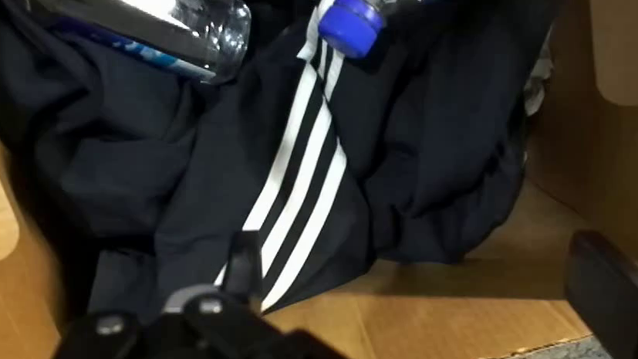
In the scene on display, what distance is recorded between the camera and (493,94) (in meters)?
0.341

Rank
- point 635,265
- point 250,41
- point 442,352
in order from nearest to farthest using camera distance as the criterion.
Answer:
point 635,265, point 442,352, point 250,41

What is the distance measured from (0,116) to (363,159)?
0.751 ft

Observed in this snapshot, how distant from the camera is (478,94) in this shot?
343 millimetres

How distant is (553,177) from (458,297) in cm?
15.6

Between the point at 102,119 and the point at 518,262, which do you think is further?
the point at 518,262

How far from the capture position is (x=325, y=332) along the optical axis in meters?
0.359

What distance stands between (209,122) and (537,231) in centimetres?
25.5

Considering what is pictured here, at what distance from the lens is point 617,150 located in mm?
363

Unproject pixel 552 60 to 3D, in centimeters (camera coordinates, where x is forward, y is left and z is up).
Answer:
(41.0, -16.7, 8.5)

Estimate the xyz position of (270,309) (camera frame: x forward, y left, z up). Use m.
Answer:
(0.384, 0.033, -0.089)

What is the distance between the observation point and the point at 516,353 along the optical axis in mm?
304

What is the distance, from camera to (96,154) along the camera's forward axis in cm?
35.1

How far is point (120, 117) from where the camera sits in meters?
0.342

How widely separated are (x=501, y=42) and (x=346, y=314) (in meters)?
0.195

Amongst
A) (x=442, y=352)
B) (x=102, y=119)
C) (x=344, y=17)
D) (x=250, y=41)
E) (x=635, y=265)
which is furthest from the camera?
(x=250, y=41)

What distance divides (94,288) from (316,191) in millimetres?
155

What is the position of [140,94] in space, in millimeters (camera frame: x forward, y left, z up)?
(354, 112, 53)

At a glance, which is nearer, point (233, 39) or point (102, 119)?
point (102, 119)

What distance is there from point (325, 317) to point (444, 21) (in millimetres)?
201

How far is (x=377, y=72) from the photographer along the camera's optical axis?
33.3cm

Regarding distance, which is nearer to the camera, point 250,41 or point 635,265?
point 635,265

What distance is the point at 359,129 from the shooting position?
36.1 centimetres
